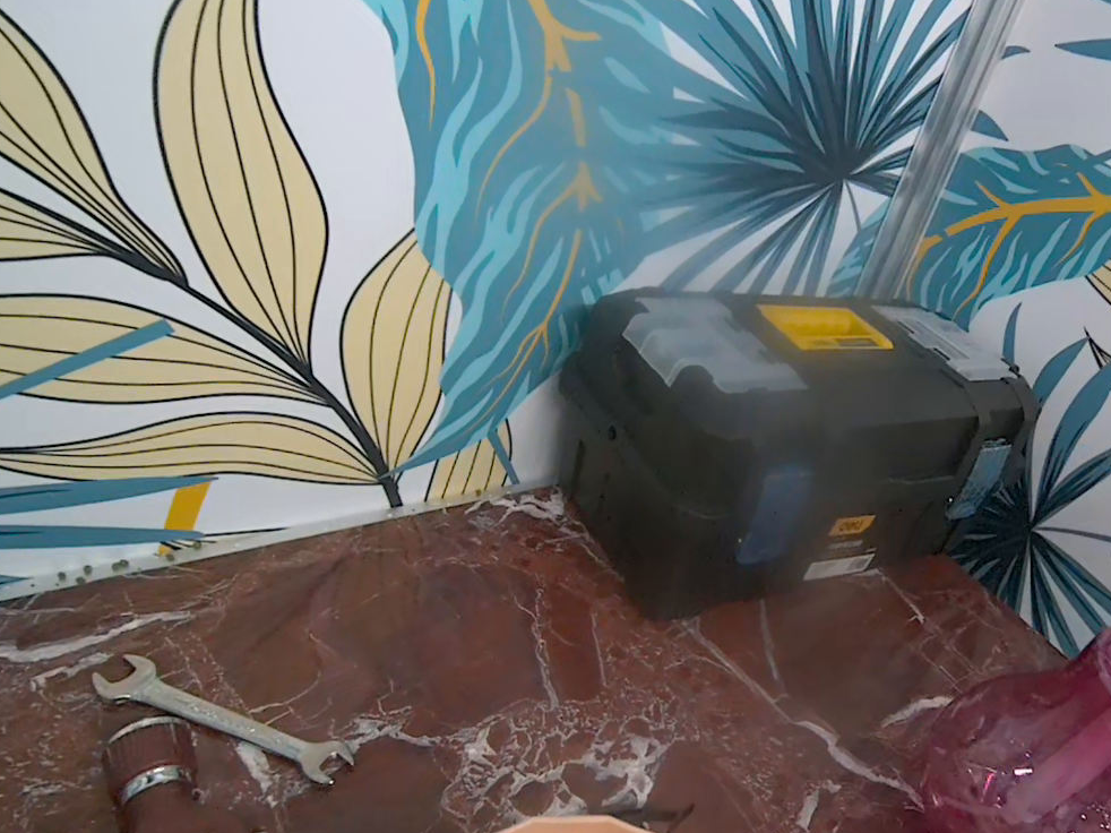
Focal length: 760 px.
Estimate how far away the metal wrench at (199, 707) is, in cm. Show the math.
Real span ≈ 12.3 cm
Edges: (124, 678), (329, 758)
Apparent span = √((329 − 124)² + (758 − 678)²) = 220 px
Distance from the camera = focal length × real span ÷ apparent span = 760 × 12.3 ÷ 220 = 42.5 cm
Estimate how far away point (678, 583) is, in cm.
56.5
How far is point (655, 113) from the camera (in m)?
0.585
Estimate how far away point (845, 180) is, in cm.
76.1
